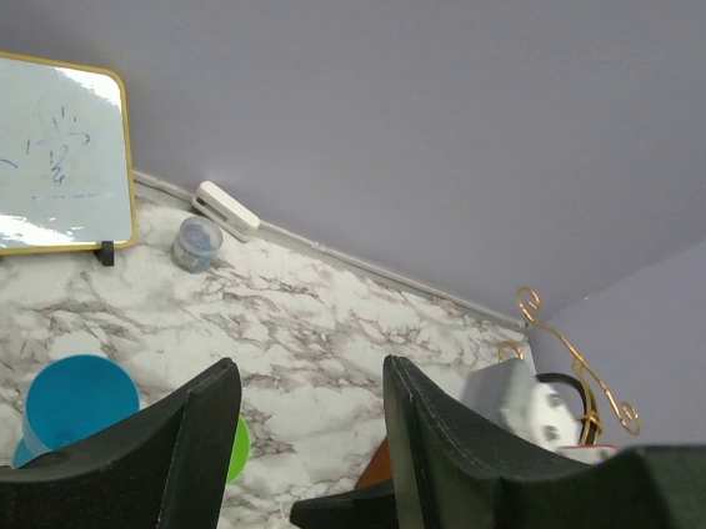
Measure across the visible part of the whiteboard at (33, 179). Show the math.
Actual size ≈ 21.3 cm
Edges: (33, 58), (33, 252)
Size in the image = 252 − 58 = 194 px
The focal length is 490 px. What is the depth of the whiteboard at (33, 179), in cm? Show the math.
Depth = focal length × actual size ÷ size in the image = 490 × 21.3 ÷ 194 = 53.8 cm
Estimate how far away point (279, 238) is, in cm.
80.2
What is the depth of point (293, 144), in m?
0.679
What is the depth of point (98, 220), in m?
0.590
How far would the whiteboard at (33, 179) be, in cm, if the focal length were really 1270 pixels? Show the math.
Depth = focal length × actual size ÷ size in the image = 1270 × 21.3 ÷ 194 = 139.4 cm
